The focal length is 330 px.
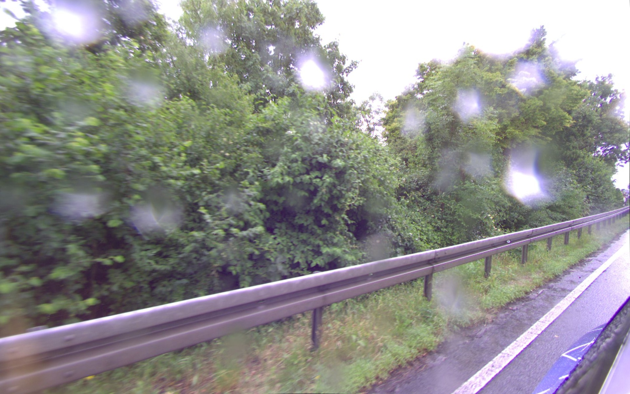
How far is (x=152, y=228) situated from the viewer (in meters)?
3.71

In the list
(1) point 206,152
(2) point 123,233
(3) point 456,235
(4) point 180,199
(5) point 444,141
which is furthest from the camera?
(5) point 444,141

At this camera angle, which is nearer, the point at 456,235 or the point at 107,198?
the point at 107,198

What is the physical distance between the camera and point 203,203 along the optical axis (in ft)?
12.9

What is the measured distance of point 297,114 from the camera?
15.0 ft

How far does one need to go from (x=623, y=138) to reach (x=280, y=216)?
37.2 m

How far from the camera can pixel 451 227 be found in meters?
7.97

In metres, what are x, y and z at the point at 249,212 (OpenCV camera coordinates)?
(-0.79, 0.24, 4.15)

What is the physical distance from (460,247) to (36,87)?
8244mm

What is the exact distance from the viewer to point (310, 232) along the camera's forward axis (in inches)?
190

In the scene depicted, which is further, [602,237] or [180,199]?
[602,237]

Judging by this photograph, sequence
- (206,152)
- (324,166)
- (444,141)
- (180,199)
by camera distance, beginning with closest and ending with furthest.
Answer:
(180,199) < (206,152) < (324,166) < (444,141)

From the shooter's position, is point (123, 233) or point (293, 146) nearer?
point (123, 233)

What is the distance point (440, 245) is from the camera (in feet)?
25.2

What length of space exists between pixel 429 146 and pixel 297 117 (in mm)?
5208

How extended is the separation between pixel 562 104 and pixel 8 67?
19.0m

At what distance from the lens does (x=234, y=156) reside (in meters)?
4.54

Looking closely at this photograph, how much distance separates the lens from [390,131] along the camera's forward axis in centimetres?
1566

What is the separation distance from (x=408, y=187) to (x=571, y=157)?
16147mm

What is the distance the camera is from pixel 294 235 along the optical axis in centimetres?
483

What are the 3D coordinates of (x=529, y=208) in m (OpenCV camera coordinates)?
(7.68, 0.53, 11.42)

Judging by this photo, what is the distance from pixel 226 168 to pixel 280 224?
1111 mm

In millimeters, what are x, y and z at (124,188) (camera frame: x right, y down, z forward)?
(-1769, -38, 3098)
